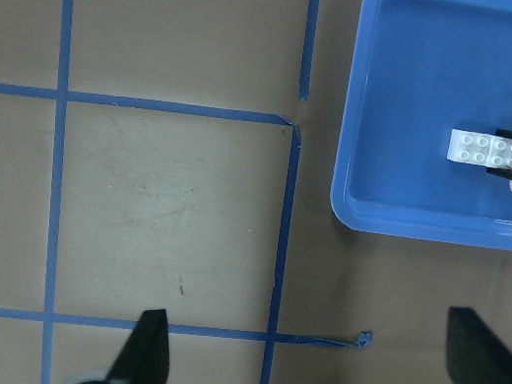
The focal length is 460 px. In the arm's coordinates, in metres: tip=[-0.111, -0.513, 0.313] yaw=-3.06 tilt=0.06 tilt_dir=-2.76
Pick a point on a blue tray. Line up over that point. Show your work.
Blue tray: pixel (419, 59)
Where the gripper would land: (271, 174)
Offset right in the image ≈ 0.155 m
Offset up in the image ≈ 0.118 m
Image right, in the arm's axes = (cos(yaw), sin(yaw)) = (cos(-3.06), sin(-3.06)) = (-0.997, -0.082)
Image up, in the arm's axes = (-sin(yaw), cos(yaw)) = (0.082, -0.997)
Move = offset right · image right + offset up · image up = 0.155 · (-0.997, -0.082) + 0.118 · (0.082, -0.997) = (-0.145, -0.130) m
Goal = tip + move = (-0.111, -0.513) + (-0.145, -0.130) = (-0.256, -0.643) m
Distance to move = √((-0.145)² + (-0.130)²) = 0.195 m
Lined up before moving (within 0.02 m)? 0.195 ≥ 0.02, so no
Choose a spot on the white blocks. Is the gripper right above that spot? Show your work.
White blocks: pixel (486, 150)
Where the gripper would land: (271, 174)
Offset right in the image ≈ 0.221 m
Offset up in the image ≈ 0.024 m
Image right, in the arm's axes = (cos(yaw), sin(yaw)) = (cos(-3.06), sin(-3.06)) = (-0.997, -0.082)
Image up, in the arm's axes = (-sin(yaw), cos(yaw)) = (0.082, -0.997)
Move = offset right · image right + offset up · image up = 0.221 · (-0.997, -0.082) + 0.024 · (0.082, -0.997) = (-0.218, -0.042) m
Goal = tip + move = (-0.111, -0.513) + (-0.218, -0.042) = (-0.329, -0.555) m
Distance to move = √((-0.218)² + (-0.042)²) = 0.222 m
Lined up (within 0.02 m)? 0.222 ≥ 0.02, so no
